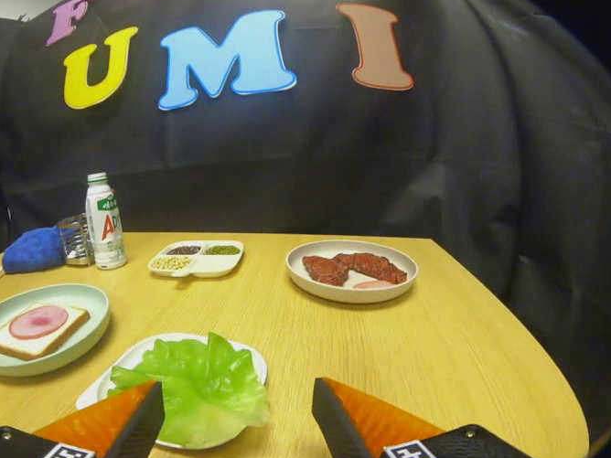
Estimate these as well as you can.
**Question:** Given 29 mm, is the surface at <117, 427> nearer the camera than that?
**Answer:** no

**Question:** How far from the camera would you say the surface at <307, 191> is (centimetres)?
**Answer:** 64 cm

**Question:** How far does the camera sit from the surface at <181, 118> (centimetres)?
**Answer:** 62 cm

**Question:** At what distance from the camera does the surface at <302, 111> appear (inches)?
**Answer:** 23 in

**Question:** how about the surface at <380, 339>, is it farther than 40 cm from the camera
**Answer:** no

